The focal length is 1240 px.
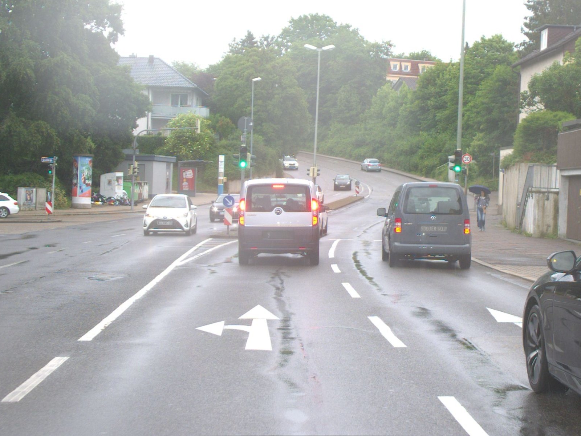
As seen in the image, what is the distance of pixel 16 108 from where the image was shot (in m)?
77.5

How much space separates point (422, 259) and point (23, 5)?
54.4 metres

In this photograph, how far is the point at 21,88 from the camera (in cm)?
7513

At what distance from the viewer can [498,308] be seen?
677 inches

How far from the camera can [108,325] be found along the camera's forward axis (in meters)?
14.3

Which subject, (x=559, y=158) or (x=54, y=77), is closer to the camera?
(x=559, y=158)

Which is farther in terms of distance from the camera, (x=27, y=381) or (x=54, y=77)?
(x=54, y=77)

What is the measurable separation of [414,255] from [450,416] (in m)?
17.7

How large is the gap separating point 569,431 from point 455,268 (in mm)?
18219

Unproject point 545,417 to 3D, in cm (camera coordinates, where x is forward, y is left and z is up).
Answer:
(886, -182, -141)

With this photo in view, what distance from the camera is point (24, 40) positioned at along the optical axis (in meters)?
75.3

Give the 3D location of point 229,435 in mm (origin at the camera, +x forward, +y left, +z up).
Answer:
(7846, 386, -1360)

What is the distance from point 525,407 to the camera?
912 cm

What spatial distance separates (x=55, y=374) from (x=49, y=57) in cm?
6752

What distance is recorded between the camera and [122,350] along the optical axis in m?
12.2

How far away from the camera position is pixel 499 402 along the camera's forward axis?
30.5ft

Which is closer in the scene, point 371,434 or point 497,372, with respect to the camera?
point 371,434

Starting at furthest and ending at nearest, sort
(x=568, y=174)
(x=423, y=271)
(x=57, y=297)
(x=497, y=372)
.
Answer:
1. (x=568, y=174)
2. (x=423, y=271)
3. (x=57, y=297)
4. (x=497, y=372)

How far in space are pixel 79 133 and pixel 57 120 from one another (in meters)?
3.57

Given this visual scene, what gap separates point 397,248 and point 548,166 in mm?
21297

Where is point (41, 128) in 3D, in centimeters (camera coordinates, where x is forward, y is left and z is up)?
(7463, 1490, 530)

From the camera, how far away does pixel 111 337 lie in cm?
1329

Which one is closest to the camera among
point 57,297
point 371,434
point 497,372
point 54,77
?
point 371,434
